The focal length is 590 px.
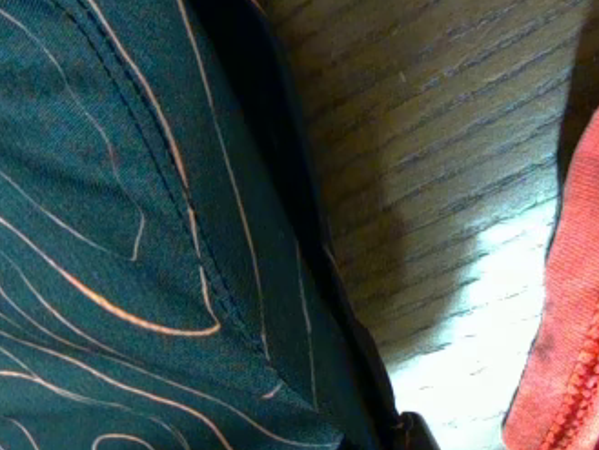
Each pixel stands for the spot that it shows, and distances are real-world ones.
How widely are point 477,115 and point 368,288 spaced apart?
42 millimetres

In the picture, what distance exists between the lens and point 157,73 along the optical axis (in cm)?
9.7

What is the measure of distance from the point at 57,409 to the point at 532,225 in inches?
5.06

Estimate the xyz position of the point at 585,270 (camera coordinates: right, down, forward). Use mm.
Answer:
(49, 8, 95)

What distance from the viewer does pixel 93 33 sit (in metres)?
0.097

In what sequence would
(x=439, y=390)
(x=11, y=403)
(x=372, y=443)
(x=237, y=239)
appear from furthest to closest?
(x=11, y=403) > (x=439, y=390) > (x=237, y=239) > (x=372, y=443)

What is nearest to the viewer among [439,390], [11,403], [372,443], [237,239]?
[372,443]

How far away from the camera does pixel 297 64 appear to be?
0.323 feet

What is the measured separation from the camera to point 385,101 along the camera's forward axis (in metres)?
0.097

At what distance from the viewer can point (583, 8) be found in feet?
0.267

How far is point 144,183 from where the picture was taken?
109 millimetres

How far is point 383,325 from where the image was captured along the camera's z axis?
0.121 metres

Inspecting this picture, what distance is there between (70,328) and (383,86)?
0.285ft

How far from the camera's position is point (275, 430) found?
0.431ft

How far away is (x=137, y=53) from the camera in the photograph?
0.316ft

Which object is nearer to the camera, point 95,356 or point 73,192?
point 73,192

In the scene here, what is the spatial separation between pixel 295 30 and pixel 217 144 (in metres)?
0.022

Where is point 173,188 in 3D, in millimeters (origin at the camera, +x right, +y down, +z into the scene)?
(-21, -6, 106)

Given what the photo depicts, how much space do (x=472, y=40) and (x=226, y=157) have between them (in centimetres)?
4.4

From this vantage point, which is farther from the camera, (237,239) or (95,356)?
(95,356)

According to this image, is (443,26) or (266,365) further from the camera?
(266,365)

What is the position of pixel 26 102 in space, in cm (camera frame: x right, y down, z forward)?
(-4.5, -2.1, 10.8)

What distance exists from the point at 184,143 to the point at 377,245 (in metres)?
0.039
